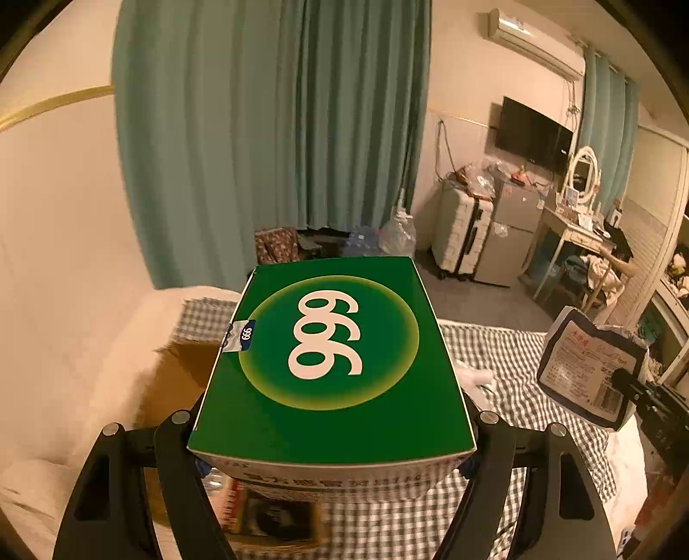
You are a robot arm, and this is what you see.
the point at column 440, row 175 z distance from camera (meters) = 1.696
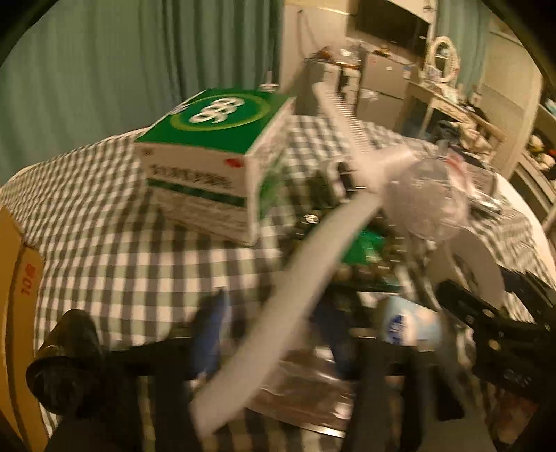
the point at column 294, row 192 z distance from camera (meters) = 0.178
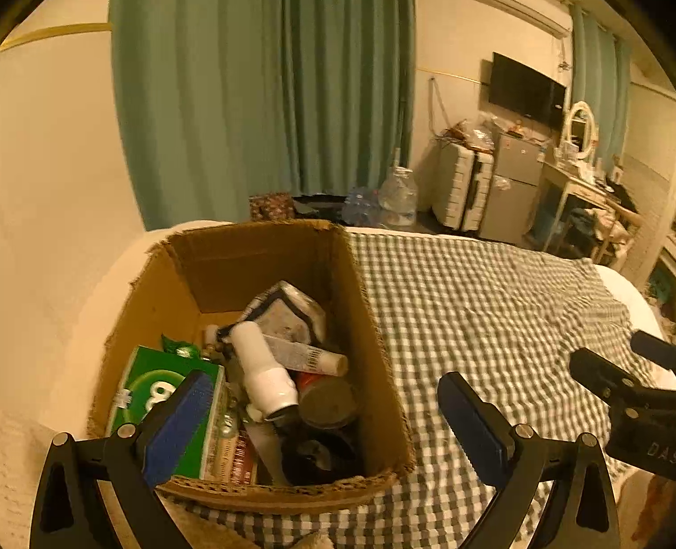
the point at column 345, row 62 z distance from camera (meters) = 1.490
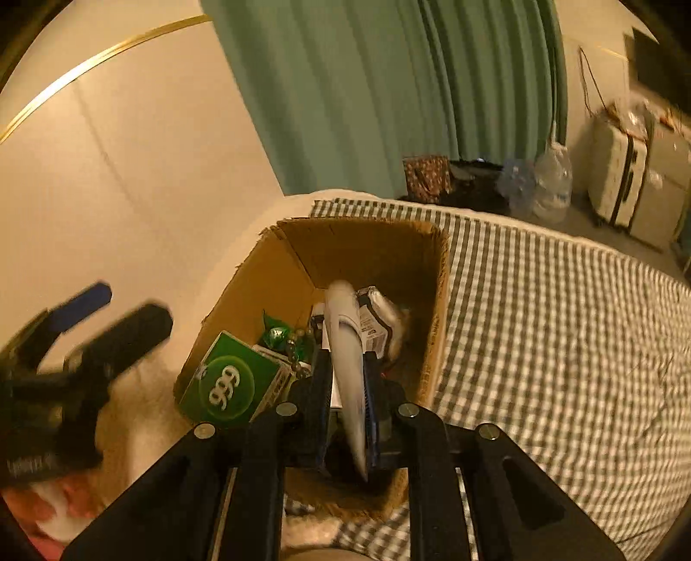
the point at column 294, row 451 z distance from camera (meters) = 0.066
